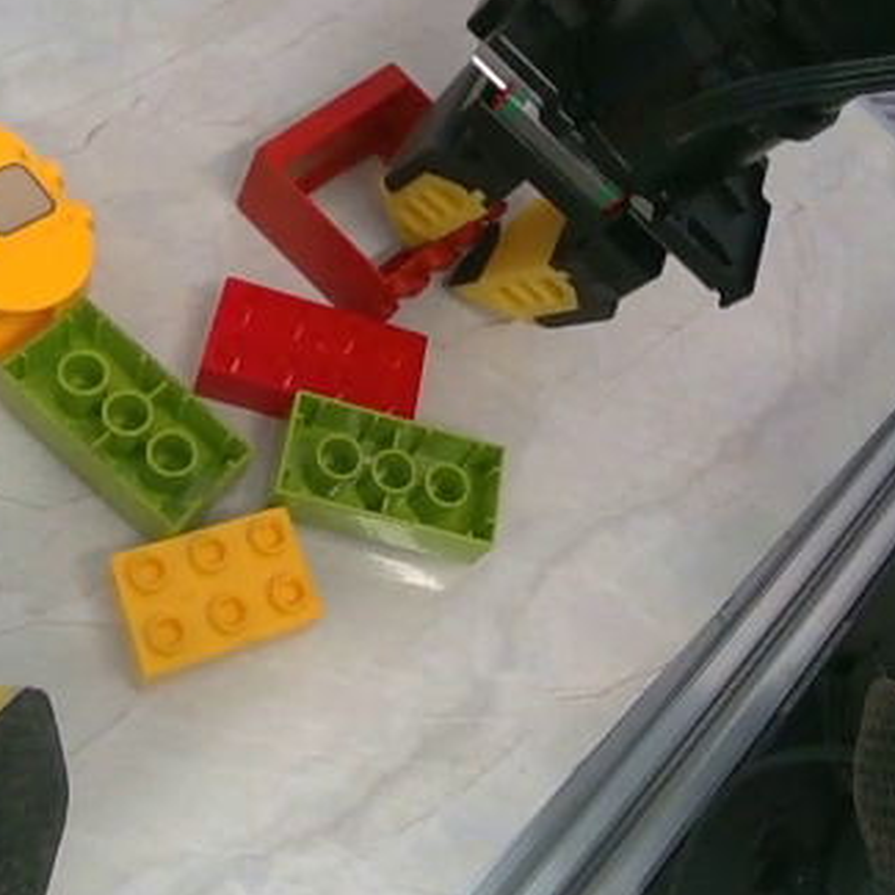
**Question:** Which half of the picture would contain the green brick at (125, 426), right or left, after a flip that keeps the left and right edges where they are?
A: right
B: left
**Answer:** B

**Question:** If this picture were projected onto a screen, which side would the green brick at (125, 426) be on for the audience in front: left or right?
A: right
B: left
**Answer:** B

